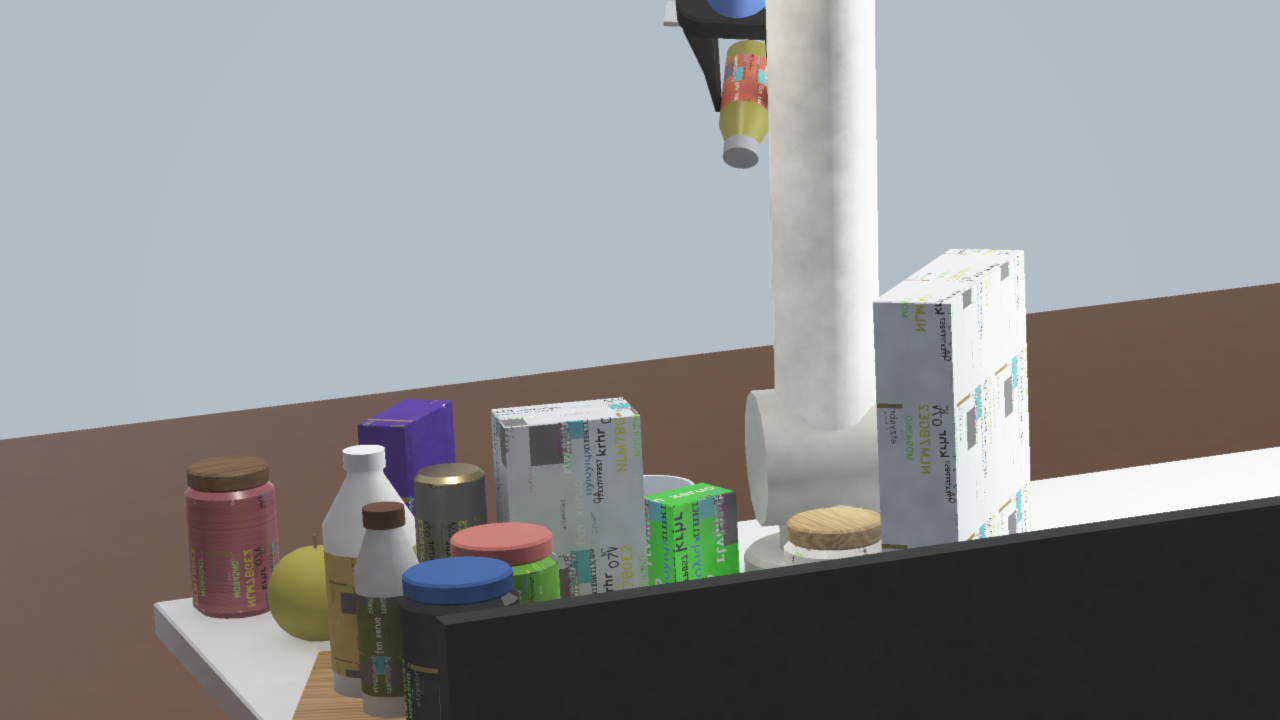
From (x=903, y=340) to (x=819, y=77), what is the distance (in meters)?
0.301

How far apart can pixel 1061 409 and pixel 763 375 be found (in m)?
0.685

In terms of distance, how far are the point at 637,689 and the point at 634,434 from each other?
60.4 cm

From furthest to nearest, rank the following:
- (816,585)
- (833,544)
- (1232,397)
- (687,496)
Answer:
(1232,397) → (687,496) → (833,544) → (816,585)

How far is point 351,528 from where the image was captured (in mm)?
2677

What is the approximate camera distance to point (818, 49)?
276.4 centimetres

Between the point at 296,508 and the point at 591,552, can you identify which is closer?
the point at 591,552

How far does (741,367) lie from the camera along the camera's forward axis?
748.2cm

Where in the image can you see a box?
[577,488]

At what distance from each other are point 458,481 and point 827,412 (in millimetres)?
291

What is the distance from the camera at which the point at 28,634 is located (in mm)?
5821

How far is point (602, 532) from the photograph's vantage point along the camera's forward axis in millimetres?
2782

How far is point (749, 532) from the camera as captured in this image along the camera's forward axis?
10.212 feet

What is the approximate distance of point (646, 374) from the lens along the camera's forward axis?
7.462 m

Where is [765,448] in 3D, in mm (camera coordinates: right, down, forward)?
(95, 67, 2849)

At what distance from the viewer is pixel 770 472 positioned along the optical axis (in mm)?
2848

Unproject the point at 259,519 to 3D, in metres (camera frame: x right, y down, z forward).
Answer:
(-0.295, 0.124, 2.920)

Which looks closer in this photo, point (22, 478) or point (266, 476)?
point (266, 476)
